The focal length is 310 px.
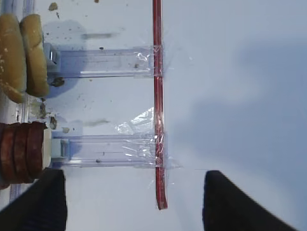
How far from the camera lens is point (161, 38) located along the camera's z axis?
385mm

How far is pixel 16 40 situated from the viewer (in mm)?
281

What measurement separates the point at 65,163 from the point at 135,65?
143 mm

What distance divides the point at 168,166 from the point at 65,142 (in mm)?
120

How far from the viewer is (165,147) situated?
0.362 metres

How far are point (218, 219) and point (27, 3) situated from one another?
390mm

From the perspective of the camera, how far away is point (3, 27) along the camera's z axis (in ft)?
0.933

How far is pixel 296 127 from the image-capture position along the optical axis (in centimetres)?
36.4

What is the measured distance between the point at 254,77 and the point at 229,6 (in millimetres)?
96

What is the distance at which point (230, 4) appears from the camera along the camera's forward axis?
39.2cm

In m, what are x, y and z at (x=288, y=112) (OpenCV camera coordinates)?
(0.154, -0.003, 0.367)

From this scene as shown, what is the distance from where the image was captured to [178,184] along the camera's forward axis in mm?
354

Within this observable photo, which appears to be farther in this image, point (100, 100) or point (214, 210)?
point (100, 100)

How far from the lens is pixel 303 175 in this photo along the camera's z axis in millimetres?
354

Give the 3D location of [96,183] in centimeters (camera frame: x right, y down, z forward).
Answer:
(-6.6, 7.7, 35.5)

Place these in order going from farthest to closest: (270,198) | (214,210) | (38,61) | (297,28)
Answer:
(297,28) > (270,198) > (38,61) > (214,210)

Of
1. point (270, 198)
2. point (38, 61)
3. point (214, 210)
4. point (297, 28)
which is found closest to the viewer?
point (214, 210)

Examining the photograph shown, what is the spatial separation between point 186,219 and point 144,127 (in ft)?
0.364

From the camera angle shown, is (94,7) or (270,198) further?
(94,7)

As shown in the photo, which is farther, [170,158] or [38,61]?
[170,158]

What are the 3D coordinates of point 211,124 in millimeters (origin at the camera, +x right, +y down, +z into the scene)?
(67, 10, 366)

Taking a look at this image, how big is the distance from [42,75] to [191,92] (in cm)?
17.0

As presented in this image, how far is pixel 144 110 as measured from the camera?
37.0 centimetres
